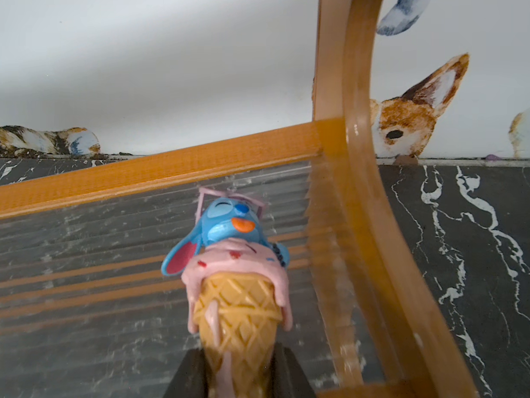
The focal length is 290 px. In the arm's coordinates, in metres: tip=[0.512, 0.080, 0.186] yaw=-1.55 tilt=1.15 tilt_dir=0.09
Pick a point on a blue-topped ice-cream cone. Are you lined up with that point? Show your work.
Blue-topped ice-cream cone: at (237, 294)
Going straight down, the gripper lands at: (242, 362)
Error right in the image ≈ 0.000 m
Error up in the image ≈ 0.015 m
Image right, in the arm's axes = (cos(yaw), sin(yaw)) = (cos(-1.55), sin(-1.55)) = (0.021, -1.000)
Image up, in the arm's axes = (-sin(yaw), cos(yaw)) = (1.000, 0.021)
Move = error right × image right + error up × image up = 0.000 × (0.021, -1.000) + 0.015 × (1.000, 0.021) = (0.015, 0.000) m
Target = tip + move = (0.512, 0.080) + (0.015, 0.000) = (0.527, 0.080) m
Length of the move = √(0.015² + 0.000²) = 0.015 m
Lined up (within 0.02 m)? 0.015 < 0.02, so yes
